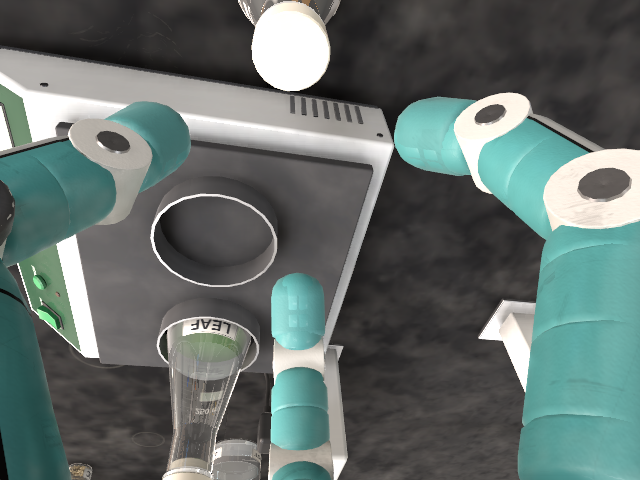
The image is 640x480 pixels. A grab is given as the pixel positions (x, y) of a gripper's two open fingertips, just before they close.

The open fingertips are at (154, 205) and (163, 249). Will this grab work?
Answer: No

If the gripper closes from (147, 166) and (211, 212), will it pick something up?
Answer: Yes

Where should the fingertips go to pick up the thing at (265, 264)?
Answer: [[257, 236], [289, 241]]

